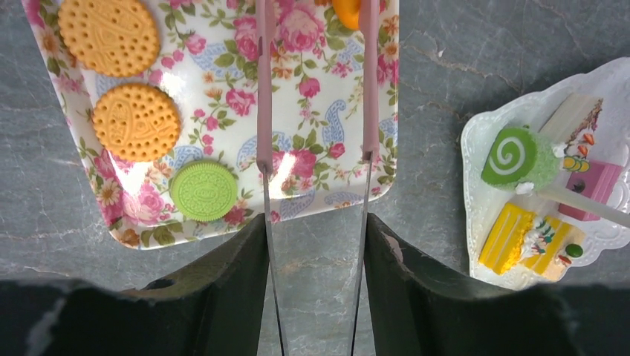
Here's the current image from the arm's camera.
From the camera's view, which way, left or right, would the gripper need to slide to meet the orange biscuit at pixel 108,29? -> left
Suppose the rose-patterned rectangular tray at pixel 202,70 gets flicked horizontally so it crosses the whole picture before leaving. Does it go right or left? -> right
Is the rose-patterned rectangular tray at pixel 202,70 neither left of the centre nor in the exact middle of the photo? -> no
